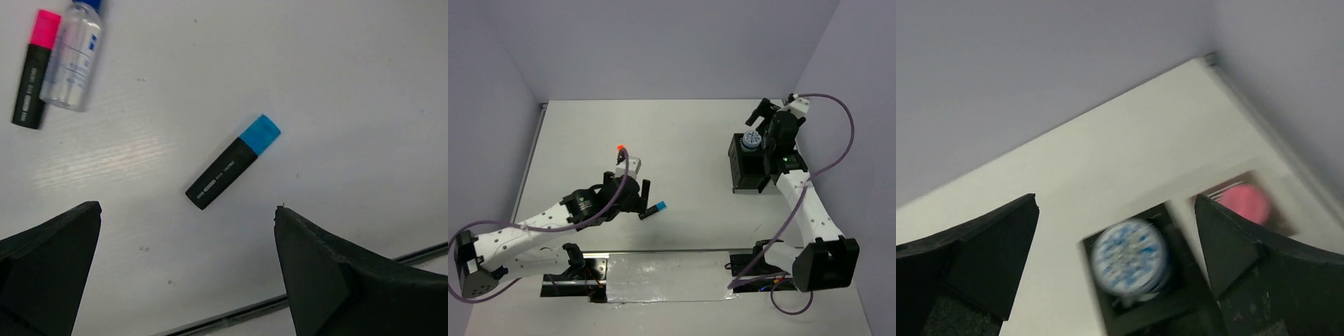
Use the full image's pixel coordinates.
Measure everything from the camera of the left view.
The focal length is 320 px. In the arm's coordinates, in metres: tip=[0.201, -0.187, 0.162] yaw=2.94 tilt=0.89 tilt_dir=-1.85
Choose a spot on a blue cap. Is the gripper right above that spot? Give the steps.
Blue cap: at (260, 134)
Spot straight below the gripper: (175, 194)
Offset right in the image ≈ 0.077 m
Offset up in the image ≈ 0.057 m
Image right, in the arm's axes = (cos(yaw), sin(yaw)) = (cos(2.94), sin(2.94)) = (-0.980, 0.200)
Image up, in the arm's axes = (-sin(yaw), cos(yaw)) = (-0.200, -0.980)
Move = offset right · image right + offset up · image up = 0.077 · (-0.980, 0.200) + 0.057 · (-0.200, -0.980) = (-0.087, -0.040) m
New position = tip + move = (0.201, -0.187) + (-0.087, -0.040) = (0.114, -0.227) m
Distance to move = √((-0.087)² + (-0.040)²) = 0.096 m
Lined up (within 0.02 m)? 0.096 ≥ 0.02, so no
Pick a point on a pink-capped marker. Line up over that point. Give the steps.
Pink-capped marker: at (34, 68)
Spot straight below the gripper: (175, 194)
Offset right in the image ≈ -0.125 m
Offset up in the image ≈ 0.110 m
Image right, in the arm's axes = (cos(yaw), sin(yaw)) = (cos(2.94), sin(2.94)) = (-0.980, 0.200)
Image up, in the arm's axes = (-sin(yaw), cos(yaw)) = (-0.200, -0.980)
Move = offset right · image right + offset up · image up = -0.125 · (-0.980, 0.200) + 0.110 · (-0.200, -0.980) = (0.100, -0.133) m
New position = tip + move = (0.201, -0.187) + (0.100, -0.133) = (0.301, -0.320) m
Distance to move = √(0.100² + (-0.133)²) = 0.166 m
Lined up before moving (within 0.02 m)? 0.166 ≥ 0.02, so no
